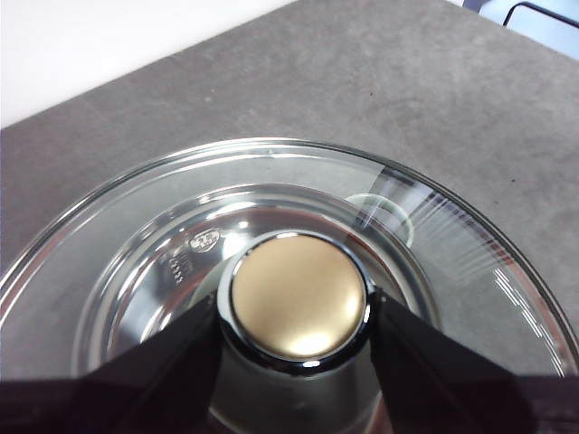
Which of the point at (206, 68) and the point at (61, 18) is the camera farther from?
point at (206, 68)

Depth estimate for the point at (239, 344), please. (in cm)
10.3

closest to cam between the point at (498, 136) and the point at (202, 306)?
point at (202, 306)

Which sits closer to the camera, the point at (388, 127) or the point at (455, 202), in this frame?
point at (455, 202)

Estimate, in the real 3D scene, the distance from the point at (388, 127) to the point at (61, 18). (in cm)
47.4

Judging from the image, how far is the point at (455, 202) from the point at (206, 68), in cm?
58.2

